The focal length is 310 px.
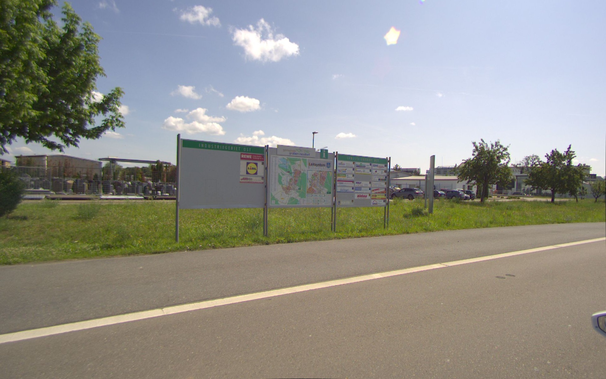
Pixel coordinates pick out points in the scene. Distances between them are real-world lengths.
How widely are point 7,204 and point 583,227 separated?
2131 cm

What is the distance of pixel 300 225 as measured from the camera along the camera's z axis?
10.6 meters

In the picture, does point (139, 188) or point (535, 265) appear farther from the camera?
point (139, 188)

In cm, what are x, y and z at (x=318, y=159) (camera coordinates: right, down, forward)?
(47, -104, 1052)

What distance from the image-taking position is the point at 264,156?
31.1ft

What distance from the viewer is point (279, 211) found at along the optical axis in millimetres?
12695

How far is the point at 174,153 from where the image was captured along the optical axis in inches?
321

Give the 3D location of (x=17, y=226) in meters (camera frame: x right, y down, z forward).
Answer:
(-7.36, 0.85, 7.94)

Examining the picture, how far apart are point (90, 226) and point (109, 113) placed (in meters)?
3.57

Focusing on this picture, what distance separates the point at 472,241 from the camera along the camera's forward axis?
9.44m

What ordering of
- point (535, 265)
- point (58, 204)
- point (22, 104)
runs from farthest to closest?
point (58, 204)
point (22, 104)
point (535, 265)

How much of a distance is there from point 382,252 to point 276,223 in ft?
14.4

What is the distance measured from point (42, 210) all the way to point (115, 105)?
3.87 m

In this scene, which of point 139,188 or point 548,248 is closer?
point 548,248

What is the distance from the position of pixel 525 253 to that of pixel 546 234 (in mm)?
4824

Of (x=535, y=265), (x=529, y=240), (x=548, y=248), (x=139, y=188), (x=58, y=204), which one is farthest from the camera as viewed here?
(x=139, y=188)

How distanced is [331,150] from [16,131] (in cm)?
923

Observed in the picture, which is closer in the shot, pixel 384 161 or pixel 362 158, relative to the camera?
pixel 362 158

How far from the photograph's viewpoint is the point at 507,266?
642cm

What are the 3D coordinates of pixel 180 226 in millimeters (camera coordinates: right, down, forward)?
(-3756, 1012, 9371)

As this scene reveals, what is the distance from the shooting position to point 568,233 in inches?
463

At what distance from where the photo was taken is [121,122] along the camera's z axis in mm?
10004

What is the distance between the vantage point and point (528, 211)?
19864 millimetres
